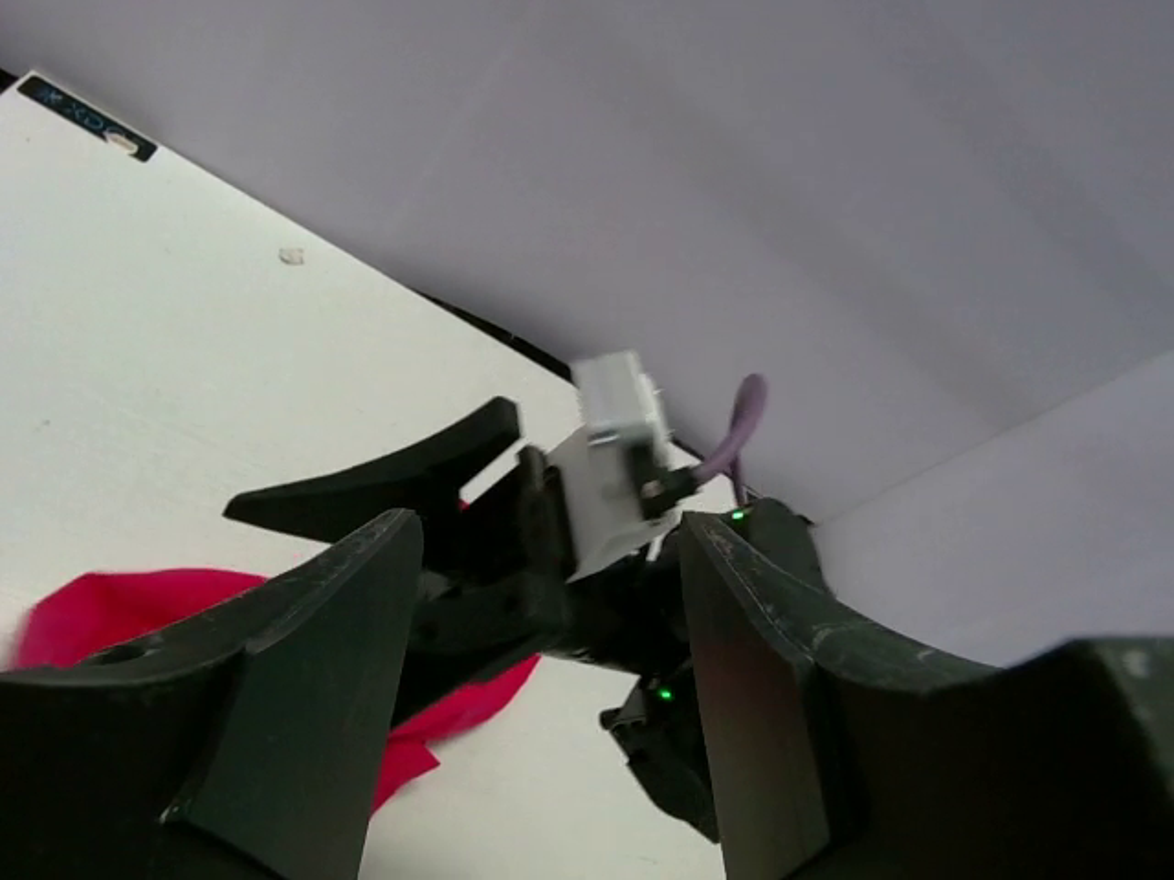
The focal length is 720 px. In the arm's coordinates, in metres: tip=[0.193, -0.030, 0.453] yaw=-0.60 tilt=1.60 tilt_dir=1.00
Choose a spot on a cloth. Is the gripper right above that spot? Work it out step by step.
Cloth: pixel (96, 613)
Spot straight below the gripper: (64, 874)
Error right in the image ~ -0.048 m, ignoring height (the point only appears right of the landing spot because of the viewpoint)
Error up in the image ~ 0.133 m
Image right, in the arm's axes = (cos(yaw), sin(yaw)) = (cos(-0.60), sin(-0.60)) = (0.825, -0.565)
Image up, in the arm's axes = (-sin(yaw), cos(yaw)) = (0.565, 0.825)
Move = error right * image right + error up * image up = -0.048 * (0.825, -0.565) + 0.133 * (0.565, 0.825) = (0.036, 0.137) m
Goal = tip + move = (0.193, -0.030) + (0.036, 0.137) = (0.229, 0.107) m
Length of the move = sqrt(0.036**2 + 0.137**2) = 0.142 m
Lined up (within 0.02 m)? 0.142 >= 0.02, so no
